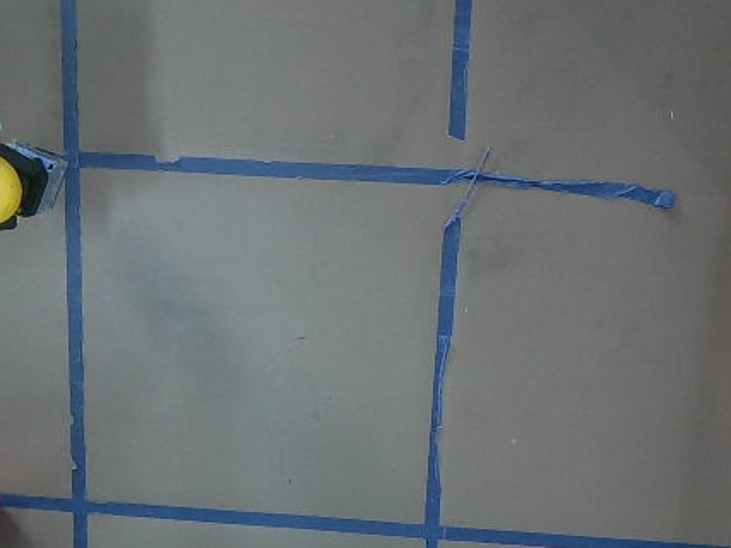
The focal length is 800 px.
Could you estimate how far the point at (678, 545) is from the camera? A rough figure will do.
20in
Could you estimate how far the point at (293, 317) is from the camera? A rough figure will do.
20in
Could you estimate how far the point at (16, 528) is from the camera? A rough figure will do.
22in
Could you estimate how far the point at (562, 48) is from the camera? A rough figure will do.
18in
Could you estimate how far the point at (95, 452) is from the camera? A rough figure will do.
22in
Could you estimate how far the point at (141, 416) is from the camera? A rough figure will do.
21in
